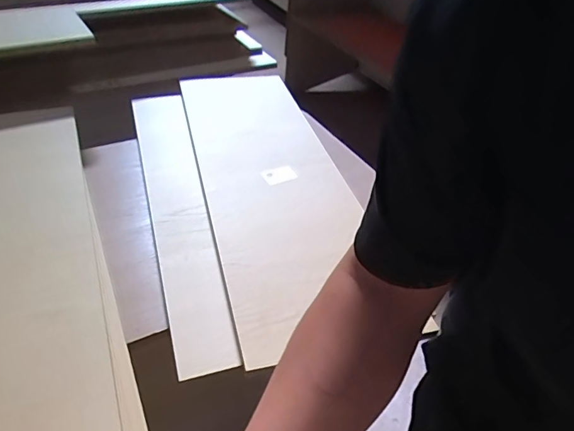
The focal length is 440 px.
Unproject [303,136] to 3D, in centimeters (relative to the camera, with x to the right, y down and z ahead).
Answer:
(3.4, -16.8, 93.9)

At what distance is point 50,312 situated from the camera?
1.707 feet

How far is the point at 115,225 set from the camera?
0.722m

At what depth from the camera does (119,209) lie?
748 mm

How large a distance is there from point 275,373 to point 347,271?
10.3cm

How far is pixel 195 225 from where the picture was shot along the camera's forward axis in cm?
72.2

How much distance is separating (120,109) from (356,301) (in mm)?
926

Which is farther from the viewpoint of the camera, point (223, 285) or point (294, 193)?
point (294, 193)

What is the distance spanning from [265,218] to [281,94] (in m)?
0.419

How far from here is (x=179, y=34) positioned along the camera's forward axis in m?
1.107

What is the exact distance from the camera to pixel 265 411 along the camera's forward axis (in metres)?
0.343

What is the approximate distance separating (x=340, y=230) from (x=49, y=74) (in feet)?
2.557

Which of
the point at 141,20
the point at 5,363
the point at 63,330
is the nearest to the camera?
the point at 5,363

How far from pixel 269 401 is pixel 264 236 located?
0.377 metres

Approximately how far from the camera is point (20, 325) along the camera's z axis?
1.619 feet

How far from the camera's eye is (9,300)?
1.696 ft

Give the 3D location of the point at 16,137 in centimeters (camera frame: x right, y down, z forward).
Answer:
(-48.7, -14.1, 78.1)

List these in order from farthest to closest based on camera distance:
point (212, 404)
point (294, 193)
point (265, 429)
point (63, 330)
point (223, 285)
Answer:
point (294, 193) → point (212, 404) → point (223, 285) → point (63, 330) → point (265, 429)

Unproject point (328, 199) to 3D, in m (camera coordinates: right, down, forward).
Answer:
(0.073, -0.028, 0.783)

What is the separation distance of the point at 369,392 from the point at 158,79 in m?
0.944

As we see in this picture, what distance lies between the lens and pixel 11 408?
0.440m

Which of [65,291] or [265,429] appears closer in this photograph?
[265,429]

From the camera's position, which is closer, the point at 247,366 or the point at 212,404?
the point at 247,366
